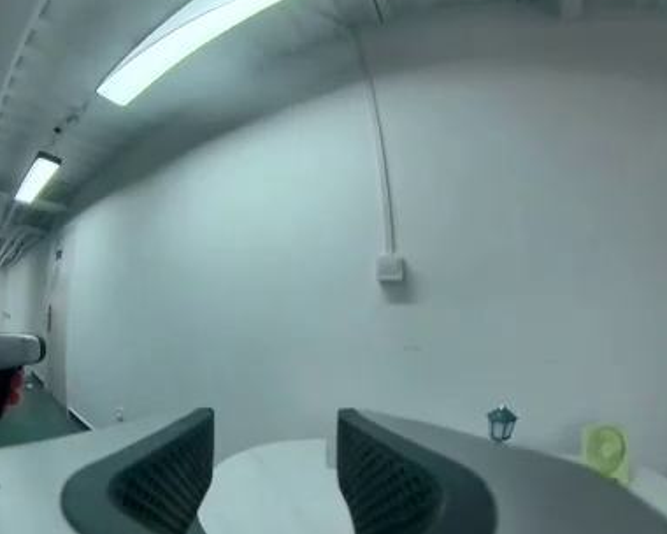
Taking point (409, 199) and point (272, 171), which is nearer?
point (409, 199)

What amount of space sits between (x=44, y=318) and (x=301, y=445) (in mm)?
3410

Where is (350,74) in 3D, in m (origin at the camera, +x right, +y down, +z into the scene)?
(0.119, -0.928, 1.150)

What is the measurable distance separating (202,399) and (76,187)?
2874 millimetres

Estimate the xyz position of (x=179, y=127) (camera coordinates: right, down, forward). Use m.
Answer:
(-1.028, -1.008, 1.521)

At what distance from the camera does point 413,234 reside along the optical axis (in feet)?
3.129

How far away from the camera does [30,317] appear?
2.109m

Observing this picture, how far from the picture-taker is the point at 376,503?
2.71 inches

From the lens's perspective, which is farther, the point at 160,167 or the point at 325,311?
the point at 160,167

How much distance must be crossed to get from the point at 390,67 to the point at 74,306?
2953mm

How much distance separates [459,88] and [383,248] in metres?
0.749

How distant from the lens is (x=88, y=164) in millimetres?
1770

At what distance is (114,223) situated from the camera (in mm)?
1597

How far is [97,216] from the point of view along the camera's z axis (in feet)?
5.686

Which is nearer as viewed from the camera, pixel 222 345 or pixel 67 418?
pixel 222 345

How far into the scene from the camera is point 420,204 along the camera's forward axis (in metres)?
0.962

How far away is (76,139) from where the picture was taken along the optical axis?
142.9 cm

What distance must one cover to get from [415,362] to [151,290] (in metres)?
1.446

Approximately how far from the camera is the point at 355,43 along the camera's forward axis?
1175 millimetres

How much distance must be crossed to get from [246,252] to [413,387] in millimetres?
877

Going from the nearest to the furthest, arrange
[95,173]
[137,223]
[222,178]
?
[222,178]
[137,223]
[95,173]

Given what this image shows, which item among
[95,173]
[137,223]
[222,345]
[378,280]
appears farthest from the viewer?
[95,173]

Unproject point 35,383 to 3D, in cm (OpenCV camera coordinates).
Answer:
(-348.1, 143.9, 173.2)
